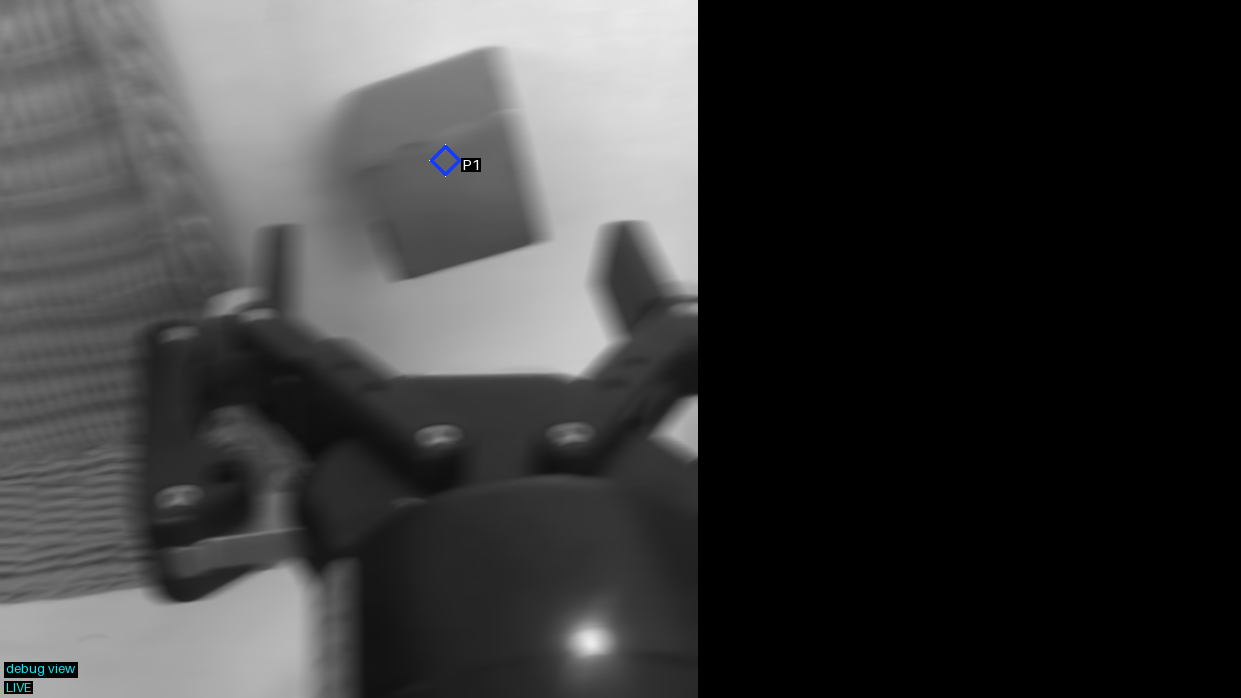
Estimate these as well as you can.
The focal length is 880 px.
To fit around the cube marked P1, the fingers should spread 5 cm.
